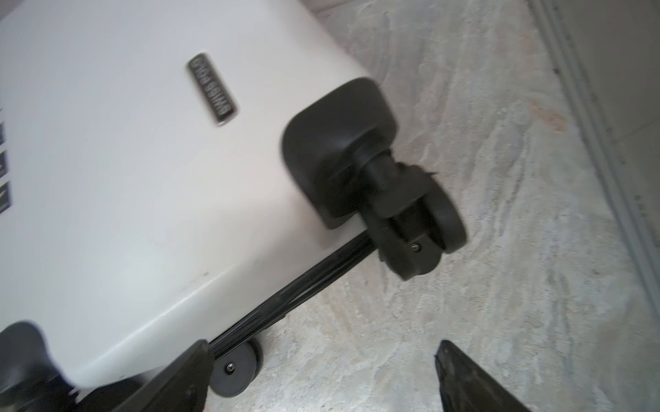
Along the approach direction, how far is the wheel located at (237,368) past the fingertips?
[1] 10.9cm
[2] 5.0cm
1
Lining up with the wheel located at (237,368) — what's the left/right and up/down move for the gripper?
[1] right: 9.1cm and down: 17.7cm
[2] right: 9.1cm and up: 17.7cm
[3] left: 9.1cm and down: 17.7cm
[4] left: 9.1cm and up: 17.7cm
3
